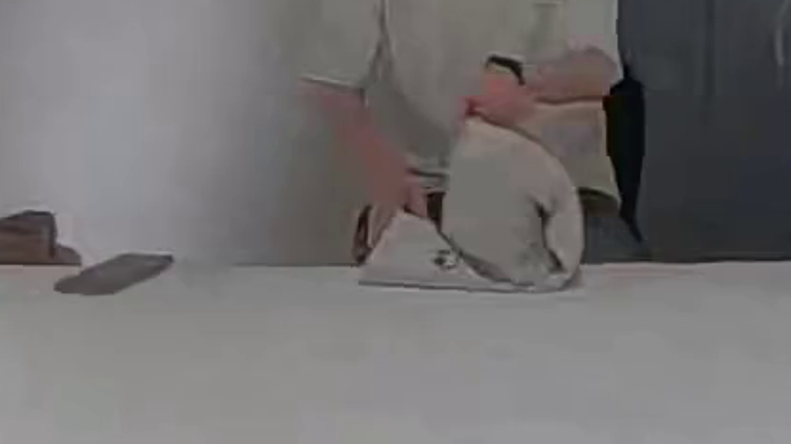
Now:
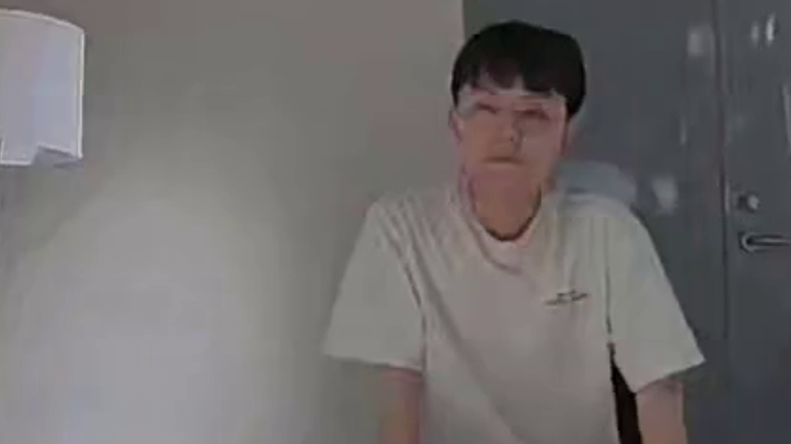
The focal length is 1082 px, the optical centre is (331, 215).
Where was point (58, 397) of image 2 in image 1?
[37, 97]
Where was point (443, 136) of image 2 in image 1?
out of view
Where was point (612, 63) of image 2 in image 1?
out of view
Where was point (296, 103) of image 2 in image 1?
out of view
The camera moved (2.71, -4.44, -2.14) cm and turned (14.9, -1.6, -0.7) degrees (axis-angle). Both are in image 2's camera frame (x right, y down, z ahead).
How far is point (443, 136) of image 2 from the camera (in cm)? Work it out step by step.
Match in image 1: out of view, so can't triangulate
Depth ≈ 286.1 cm
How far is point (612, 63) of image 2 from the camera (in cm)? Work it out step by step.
Match in image 1: out of view, so can't triangulate
Depth ≈ 285.8 cm
